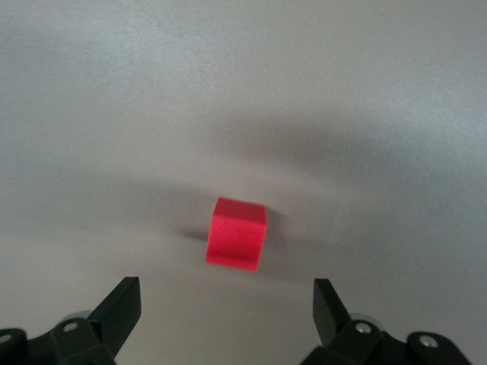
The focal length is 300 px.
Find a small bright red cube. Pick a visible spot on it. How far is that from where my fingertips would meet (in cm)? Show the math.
Where the fingertips would meet: at (227, 297), depth ~ 16.4 cm
Small bright red cube: at (239, 222), depth ~ 17.9 cm
Forward = object depth - fingertip depth = 17.9 - 16.4 = 1.5 cm
Right of the fingertips ~ 0.6 cm
Down from the fingertips ~ -4.0 cm
Distance = sqrt(forward**2 + right**2 + down**2) = sqrt(1.5**2 + 0.6**2 + (-4.0)**2) = 4.3 cm
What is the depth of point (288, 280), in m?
0.227
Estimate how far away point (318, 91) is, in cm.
18.7
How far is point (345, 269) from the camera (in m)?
0.222
